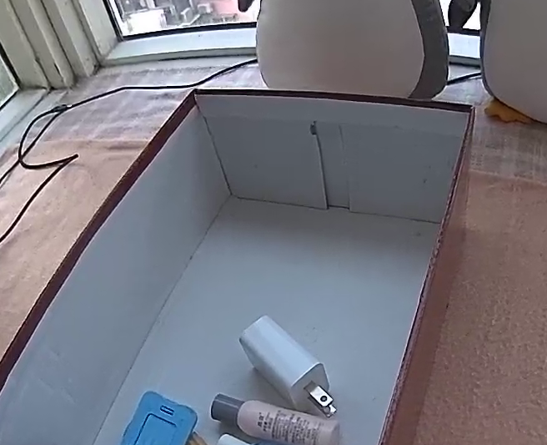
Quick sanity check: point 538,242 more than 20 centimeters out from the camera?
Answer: yes
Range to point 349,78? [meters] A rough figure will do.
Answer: It's about 0.44 meters away.
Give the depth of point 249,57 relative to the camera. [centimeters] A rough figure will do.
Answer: It's 61 centimeters away.
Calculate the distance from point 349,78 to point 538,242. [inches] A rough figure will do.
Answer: About 8 inches apart.
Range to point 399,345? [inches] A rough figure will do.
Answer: About 12 inches from the camera.
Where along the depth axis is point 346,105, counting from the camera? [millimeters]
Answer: 313 millimeters, roughly.
